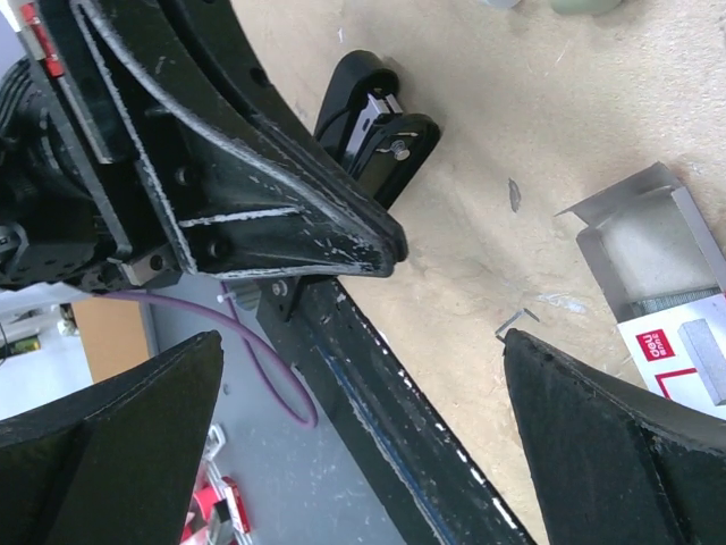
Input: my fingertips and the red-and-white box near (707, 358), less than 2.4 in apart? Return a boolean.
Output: False
